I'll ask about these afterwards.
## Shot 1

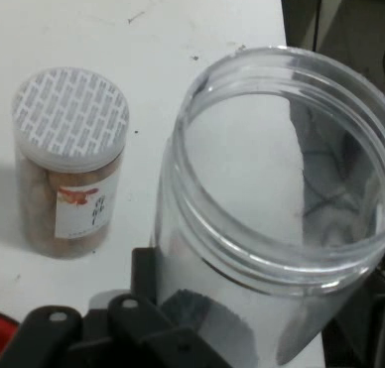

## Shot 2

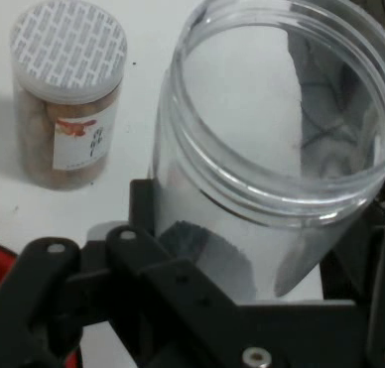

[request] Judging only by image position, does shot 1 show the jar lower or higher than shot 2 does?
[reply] lower
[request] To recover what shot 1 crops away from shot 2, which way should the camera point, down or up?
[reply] down
